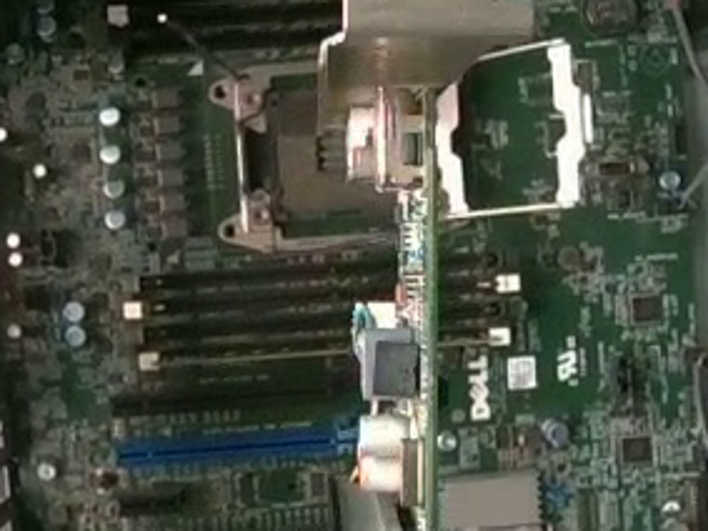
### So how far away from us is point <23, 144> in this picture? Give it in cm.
It's 39.8cm away.

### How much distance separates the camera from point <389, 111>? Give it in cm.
I'd say 14.1cm.

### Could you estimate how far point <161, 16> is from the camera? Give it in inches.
Roughly 15.7in.

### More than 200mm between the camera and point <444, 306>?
yes

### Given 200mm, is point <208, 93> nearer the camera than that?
no

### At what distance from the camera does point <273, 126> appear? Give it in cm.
Maybe 40.1cm.

